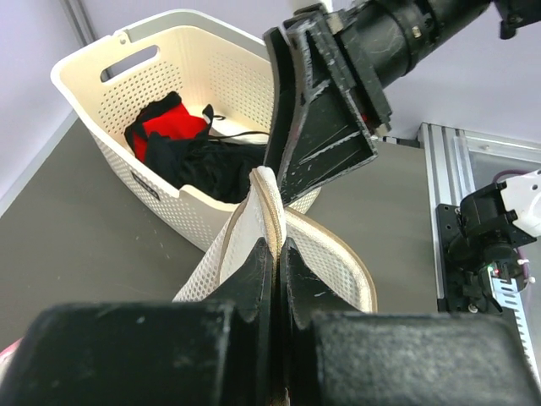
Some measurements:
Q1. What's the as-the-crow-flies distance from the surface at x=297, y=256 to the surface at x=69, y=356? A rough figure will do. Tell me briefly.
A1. I'd say 4 inches.

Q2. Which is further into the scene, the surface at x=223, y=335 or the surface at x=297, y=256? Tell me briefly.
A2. The surface at x=297, y=256 sits farther back.

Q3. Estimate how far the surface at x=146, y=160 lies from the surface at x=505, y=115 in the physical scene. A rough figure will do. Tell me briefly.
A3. About 28 inches apart.

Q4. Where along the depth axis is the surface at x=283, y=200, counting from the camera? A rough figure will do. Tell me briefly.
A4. Roughly 10 inches.

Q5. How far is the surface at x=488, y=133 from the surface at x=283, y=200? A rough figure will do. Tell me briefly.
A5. The distance is about 26 inches.

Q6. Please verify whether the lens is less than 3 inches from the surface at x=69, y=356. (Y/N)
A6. Y

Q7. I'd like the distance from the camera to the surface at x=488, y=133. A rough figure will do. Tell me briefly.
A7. Its depth is about 28 inches.

